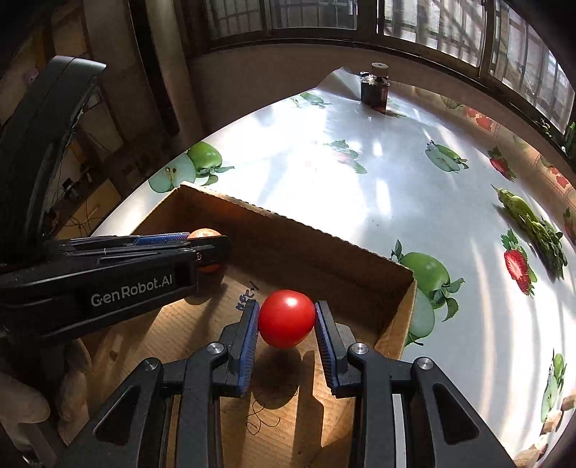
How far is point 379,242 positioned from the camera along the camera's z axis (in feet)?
0.57

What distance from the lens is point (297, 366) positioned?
123 millimetres

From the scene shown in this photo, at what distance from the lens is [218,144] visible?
0.808 ft

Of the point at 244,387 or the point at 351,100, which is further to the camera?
the point at 351,100

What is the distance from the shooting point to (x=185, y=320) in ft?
0.47

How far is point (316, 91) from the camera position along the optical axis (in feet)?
1.19

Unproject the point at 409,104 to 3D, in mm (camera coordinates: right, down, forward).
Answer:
(266, -307, 339)

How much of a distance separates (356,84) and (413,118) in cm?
14.8

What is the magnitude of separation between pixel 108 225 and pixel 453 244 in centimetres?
34.4

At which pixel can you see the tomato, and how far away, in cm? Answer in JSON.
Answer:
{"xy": [286, 318], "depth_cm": 10.5}

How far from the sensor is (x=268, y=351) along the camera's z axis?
5.09 inches

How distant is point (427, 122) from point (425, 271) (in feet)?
1.16

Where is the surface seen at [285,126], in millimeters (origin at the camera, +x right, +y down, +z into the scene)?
(1, -180, 291)

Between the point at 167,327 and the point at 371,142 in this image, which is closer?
the point at 167,327

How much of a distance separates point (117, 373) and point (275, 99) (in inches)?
57.84

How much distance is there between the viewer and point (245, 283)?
0.16m

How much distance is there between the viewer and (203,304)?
0.490 ft

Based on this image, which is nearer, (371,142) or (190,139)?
(371,142)
